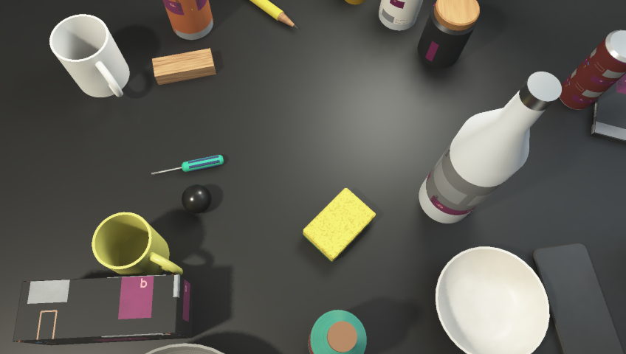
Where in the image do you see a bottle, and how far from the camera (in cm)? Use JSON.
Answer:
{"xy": [337, 334], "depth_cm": 49.8}

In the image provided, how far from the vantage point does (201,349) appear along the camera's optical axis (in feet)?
1.837

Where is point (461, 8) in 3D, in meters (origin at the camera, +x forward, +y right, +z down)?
(0.698, 0.210, -0.239)

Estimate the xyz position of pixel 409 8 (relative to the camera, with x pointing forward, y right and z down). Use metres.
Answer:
(0.763, 0.149, -0.262)

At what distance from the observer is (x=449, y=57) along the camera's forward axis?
757 millimetres

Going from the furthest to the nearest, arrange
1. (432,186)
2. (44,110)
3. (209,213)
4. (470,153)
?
(44,110) → (209,213) → (432,186) → (470,153)

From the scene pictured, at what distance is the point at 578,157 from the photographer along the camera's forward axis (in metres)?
0.739

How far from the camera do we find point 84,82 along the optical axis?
70.8 centimetres

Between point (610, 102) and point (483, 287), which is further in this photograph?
point (610, 102)

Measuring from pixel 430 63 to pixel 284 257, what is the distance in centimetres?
38.2

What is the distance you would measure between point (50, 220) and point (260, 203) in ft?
0.945

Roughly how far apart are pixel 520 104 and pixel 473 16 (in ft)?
0.980

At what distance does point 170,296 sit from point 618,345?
22.26 inches

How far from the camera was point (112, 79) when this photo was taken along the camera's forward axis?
67.6 centimetres

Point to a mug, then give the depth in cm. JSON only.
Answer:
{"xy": [129, 245], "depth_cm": 66.2}

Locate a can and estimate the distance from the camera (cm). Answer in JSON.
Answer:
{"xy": [596, 72], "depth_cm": 68.6}

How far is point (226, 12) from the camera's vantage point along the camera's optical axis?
0.813m

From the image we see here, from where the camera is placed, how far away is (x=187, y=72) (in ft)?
2.451

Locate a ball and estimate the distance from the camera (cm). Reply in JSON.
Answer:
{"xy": [196, 198], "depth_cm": 65.3}

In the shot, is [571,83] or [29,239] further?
[571,83]

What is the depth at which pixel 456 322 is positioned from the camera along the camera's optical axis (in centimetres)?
63.7
